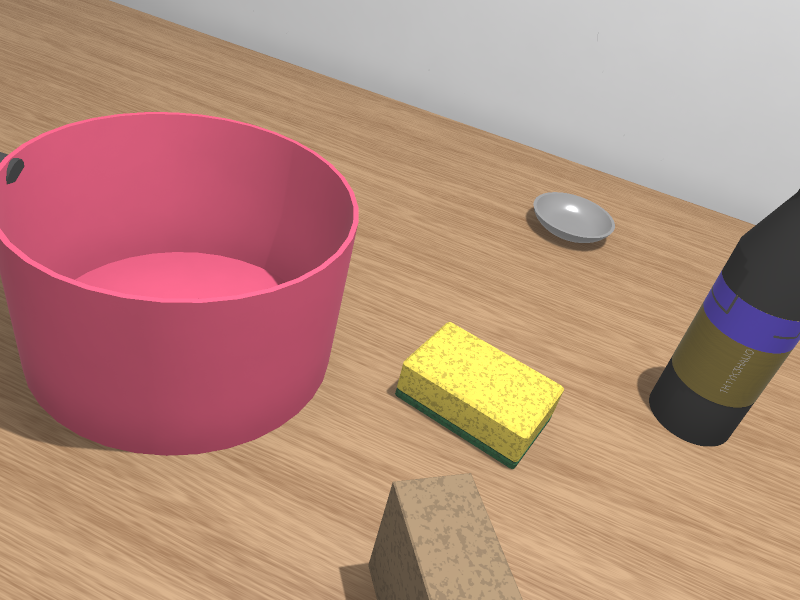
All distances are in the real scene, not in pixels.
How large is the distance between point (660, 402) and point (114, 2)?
0.842 meters

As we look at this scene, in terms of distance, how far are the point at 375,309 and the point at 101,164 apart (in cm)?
21.4

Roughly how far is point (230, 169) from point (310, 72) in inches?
16.30

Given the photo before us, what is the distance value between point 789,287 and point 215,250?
0.390 meters

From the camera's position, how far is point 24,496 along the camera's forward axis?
0.366 meters

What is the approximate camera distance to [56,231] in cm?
46.0

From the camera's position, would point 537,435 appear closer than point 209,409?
No

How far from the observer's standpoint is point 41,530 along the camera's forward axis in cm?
35.3

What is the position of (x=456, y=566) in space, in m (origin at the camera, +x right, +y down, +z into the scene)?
(0.024, 0.112, 0.299)

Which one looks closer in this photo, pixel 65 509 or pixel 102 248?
pixel 65 509

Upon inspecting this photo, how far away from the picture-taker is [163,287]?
1.659ft

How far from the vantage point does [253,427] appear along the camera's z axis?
1.355 feet

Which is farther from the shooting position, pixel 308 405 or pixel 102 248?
pixel 102 248

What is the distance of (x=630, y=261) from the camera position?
664mm

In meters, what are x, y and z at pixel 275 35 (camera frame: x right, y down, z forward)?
(-0.152, -0.324, 0.870)

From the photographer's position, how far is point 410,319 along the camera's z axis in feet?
1.760

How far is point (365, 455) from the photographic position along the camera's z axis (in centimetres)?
42.8
